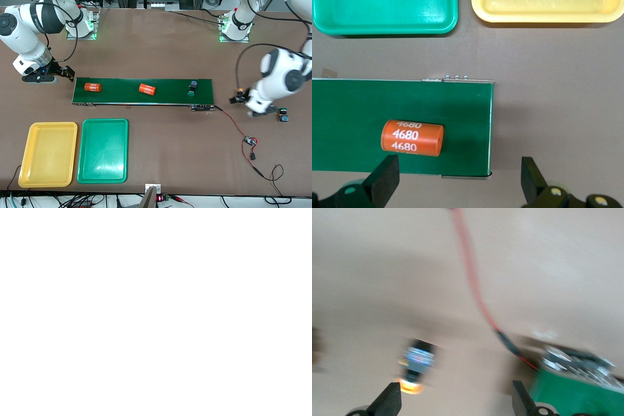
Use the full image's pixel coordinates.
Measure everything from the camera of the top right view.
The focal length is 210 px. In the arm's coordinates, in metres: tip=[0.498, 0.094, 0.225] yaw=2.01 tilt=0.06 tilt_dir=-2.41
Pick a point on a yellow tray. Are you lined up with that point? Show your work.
Yellow tray: at (620, 10)
Spot straight below the gripper: (469, 118)
Error right in the image ≈ 0.256 m
Error up in the image ≈ 0.174 m
Image right, in the arm's axes = (cos(yaw), sin(yaw)) = (cos(2.01), sin(2.01)) = (-0.425, 0.905)
Image up, in the arm's axes = (-sin(yaw), cos(yaw)) = (-0.905, -0.425)
Move = error right · image right + error up · image up = 0.256 · (-0.425, 0.905) + 0.174 · (-0.905, -0.425) = (-0.266, 0.158) m
Target = tip + move = (0.498, 0.094) + (-0.266, 0.158) = (0.232, 0.252) m
Distance to move = √((-0.266)² + 0.158²) = 0.309 m
Lined up (within 0.02 m)? 0.309 ≥ 0.02, so no
